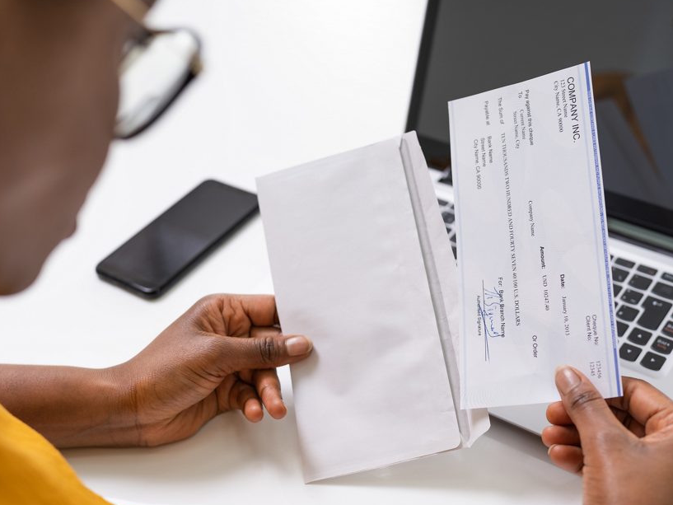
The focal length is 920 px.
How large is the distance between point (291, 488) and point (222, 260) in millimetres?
328

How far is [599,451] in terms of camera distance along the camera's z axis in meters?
0.64

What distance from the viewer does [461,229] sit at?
27.8 inches

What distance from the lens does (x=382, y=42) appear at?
136cm

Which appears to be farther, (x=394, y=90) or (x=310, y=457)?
(x=394, y=90)

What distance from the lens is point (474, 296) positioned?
702 mm

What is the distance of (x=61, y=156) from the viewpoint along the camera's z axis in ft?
1.47

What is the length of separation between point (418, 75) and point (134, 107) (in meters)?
0.56

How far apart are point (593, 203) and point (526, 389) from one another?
15cm

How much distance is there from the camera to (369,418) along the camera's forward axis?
0.75m

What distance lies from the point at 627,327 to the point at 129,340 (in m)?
0.47

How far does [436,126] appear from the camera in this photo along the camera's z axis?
1.01 meters

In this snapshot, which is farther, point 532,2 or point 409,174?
point 532,2

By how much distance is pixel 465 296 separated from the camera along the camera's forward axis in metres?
0.70

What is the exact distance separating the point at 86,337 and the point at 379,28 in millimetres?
710

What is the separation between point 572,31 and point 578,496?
18.4 inches

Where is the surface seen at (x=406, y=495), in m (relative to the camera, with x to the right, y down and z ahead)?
(0.06, 0.19, 0.72)

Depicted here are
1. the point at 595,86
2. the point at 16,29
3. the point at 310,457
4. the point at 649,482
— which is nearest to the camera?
the point at 16,29

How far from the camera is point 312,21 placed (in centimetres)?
143

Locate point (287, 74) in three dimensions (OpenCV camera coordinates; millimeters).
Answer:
(-69, -253, 1315)

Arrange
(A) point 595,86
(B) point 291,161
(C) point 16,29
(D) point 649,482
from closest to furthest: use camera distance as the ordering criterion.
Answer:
(C) point 16,29 < (D) point 649,482 < (A) point 595,86 < (B) point 291,161

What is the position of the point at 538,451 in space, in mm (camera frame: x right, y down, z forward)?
(165, 162, 744)
